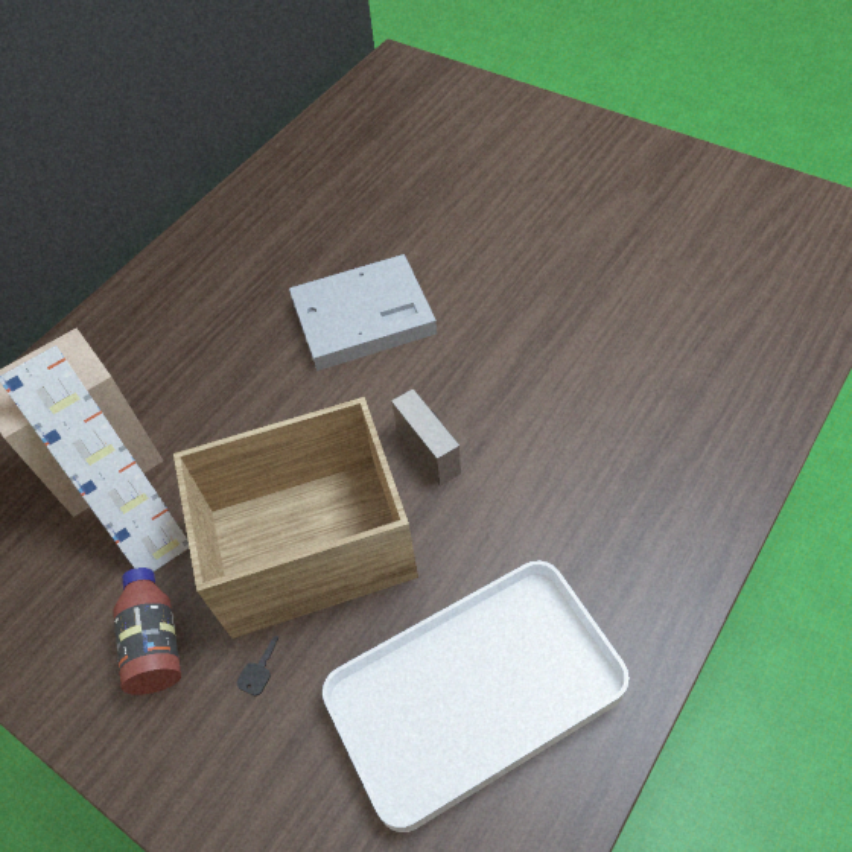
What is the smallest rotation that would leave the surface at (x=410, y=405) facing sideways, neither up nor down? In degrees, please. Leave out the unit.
89
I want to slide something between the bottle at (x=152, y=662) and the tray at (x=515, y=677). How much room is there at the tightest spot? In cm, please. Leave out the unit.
13.5
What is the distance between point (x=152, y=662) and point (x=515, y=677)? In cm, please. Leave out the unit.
32.7
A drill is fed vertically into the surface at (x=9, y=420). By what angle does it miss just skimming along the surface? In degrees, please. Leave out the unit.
90
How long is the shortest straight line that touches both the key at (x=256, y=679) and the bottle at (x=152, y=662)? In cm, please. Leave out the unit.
5.1
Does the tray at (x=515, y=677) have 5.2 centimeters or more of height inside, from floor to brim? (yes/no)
no
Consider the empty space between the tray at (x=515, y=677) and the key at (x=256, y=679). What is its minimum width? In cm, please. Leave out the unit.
5.9
